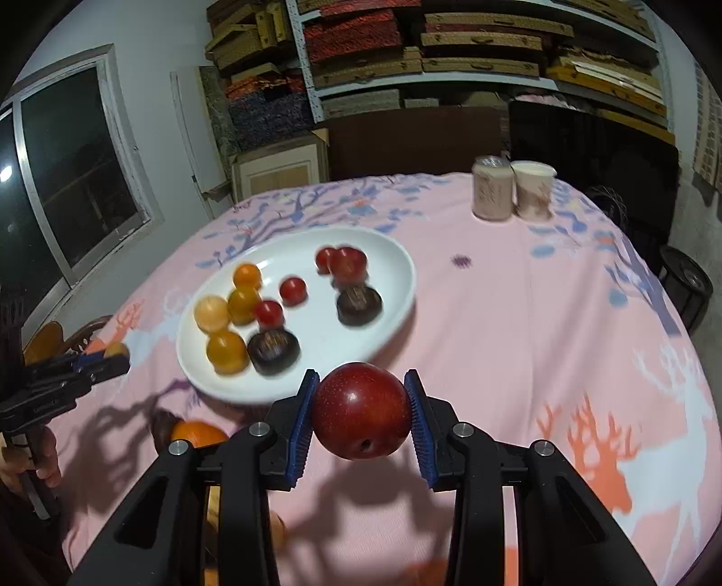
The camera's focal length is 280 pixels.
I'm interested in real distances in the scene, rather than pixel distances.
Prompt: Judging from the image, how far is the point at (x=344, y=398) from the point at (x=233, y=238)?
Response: 501 mm

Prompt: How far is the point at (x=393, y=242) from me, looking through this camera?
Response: 295 mm

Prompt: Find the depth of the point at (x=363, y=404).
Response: 89 mm

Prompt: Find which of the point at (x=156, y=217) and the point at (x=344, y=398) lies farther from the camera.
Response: the point at (x=156, y=217)

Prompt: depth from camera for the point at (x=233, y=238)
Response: 494 mm

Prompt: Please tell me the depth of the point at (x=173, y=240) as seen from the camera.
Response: 1210 mm

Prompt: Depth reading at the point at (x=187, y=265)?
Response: 437 mm

